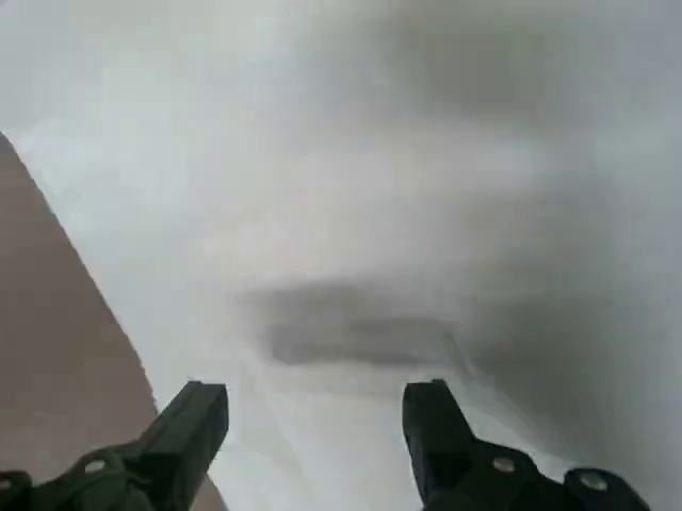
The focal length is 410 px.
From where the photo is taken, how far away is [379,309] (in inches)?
6.42

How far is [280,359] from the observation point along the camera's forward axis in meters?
0.199

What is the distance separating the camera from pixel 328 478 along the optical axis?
226 mm

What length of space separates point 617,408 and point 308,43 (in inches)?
6.33

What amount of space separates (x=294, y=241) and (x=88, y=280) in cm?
14.8

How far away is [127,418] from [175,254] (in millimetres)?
146

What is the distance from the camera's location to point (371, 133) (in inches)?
5.29

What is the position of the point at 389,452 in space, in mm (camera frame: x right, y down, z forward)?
(22, 93, 197)

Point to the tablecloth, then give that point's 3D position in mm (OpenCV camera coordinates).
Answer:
(425, 192), at (27, -22, 136)

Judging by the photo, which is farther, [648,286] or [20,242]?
[20,242]

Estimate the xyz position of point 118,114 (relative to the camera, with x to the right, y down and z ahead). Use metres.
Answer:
(-0.096, -0.062, 0.174)

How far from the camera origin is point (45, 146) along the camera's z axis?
7.96 inches

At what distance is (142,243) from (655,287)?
0.210 m

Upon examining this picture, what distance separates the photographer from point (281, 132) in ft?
0.482

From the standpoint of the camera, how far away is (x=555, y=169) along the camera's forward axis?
0.386 ft

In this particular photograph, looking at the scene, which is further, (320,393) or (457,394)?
(320,393)

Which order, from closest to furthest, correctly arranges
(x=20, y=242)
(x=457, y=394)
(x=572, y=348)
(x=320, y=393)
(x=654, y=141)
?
(x=654, y=141)
(x=572, y=348)
(x=457, y=394)
(x=320, y=393)
(x=20, y=242)

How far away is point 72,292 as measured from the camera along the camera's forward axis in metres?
0.241
